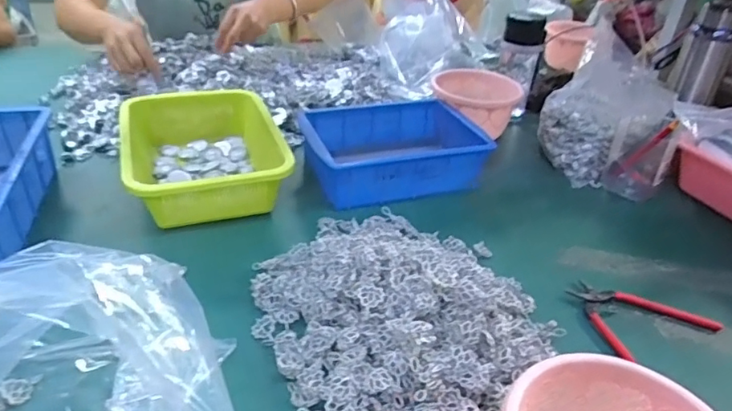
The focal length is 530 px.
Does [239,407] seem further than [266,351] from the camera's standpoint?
No

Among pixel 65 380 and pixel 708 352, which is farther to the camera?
pixel 708 352

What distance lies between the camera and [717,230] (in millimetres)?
734

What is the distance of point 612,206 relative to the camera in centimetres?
73.7

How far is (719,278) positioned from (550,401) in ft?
1.224

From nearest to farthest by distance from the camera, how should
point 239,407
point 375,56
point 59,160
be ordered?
point 239,407
point 59,160
point 375,56

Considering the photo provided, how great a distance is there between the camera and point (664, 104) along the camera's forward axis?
2.355 feet

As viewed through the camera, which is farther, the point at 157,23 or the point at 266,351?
the point at 157,23

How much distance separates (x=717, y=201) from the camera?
0.715m

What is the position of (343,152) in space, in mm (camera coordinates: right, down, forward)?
(-36, -83, 822)

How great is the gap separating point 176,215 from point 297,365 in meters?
0.254

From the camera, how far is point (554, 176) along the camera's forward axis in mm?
792

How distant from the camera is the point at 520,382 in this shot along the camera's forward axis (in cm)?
36.2

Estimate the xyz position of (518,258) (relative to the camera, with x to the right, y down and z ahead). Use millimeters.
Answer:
(183, 64, 635)

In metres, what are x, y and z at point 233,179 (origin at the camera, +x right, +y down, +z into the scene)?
(-0.157, -0.031, 0.626)

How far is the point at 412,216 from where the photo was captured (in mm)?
729

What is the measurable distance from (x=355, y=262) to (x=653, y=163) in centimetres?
46.8

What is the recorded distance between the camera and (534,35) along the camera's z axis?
87.3 cm

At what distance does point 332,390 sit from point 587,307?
0.971 feet

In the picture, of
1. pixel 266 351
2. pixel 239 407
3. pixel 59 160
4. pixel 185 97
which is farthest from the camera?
pixel 185 97

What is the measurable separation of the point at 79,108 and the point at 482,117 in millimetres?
638

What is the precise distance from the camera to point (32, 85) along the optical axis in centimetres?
100.5

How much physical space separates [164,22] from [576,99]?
0.865 meters
